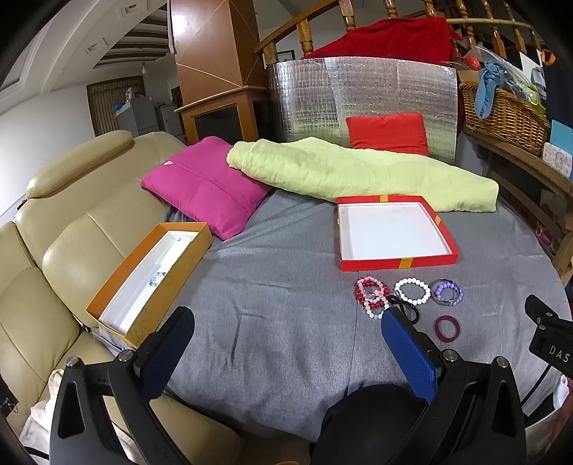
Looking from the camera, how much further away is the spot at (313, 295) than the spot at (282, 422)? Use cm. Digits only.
13
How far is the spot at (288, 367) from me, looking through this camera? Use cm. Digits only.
29
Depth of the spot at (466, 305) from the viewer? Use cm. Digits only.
29
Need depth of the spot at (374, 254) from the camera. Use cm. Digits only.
44
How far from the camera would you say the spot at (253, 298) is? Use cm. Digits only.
40
